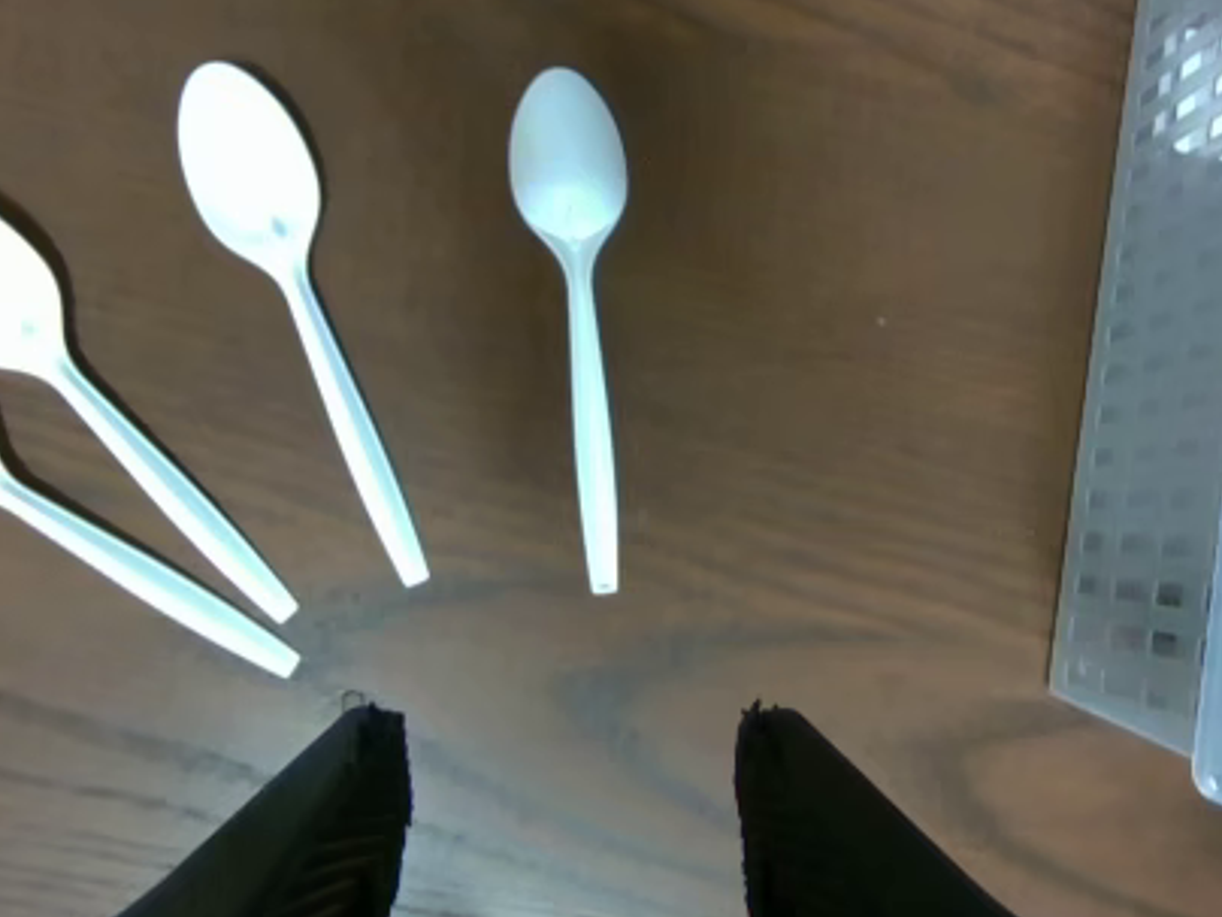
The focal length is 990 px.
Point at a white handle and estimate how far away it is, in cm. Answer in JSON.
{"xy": [167, 591], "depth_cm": 29.3}
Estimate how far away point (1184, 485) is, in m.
0.266
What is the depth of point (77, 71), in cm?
30.9
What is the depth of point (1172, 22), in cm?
32.1
